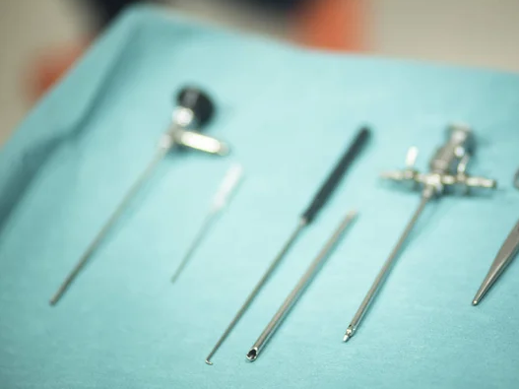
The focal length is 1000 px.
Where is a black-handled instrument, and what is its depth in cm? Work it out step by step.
Pixel: (301, 224)
Opposite edges: (205, 361), (368, 129)
Size in pixels = √((368 - 205)² + (361 - 129)²) = 284 px
True size ≈ 17.7 cm
Depth = focal length · true size / size in pixels = 1000 · 17.7 / 284 = 62.3 cm
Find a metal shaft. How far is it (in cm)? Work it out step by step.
Pixel: (110, 222)
Opposite edges: (51, 304), (167, 143)
Size in pixels = √((167 - 51)² + (304 - 143)²) = 198 px
True size ≈ 12.7 cm
Depth = focal length · true size / size in pixels = 1000 · 12.7 / 198 = 64.1 cm
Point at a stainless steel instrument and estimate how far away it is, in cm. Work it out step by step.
Pixel: (429, 188)
Opposite edges: (343, 340), (469, 129)
Size in pixels = √((469 - 343)² + (340 - 129)²) = 246 px
True size ≈ 14.7 cm
Depth = focal length · true size / size in pixels = 1000 · 14.7 / 246 = 59.8 cm
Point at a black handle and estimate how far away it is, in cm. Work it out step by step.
Pixel: (336, 175)
Opposite edges: (305, 222), (367, 128)
Size in pixels = √((367 - 305)² + (222 - 128)²) = 113 px
True size ≈ 7.0 cm
Depth = focal length · true size / size in pixels = 1000 · 7.0 / 113 = 61.9 cm
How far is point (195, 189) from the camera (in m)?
0.644
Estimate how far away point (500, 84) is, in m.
0.653
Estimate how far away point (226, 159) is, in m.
0.661
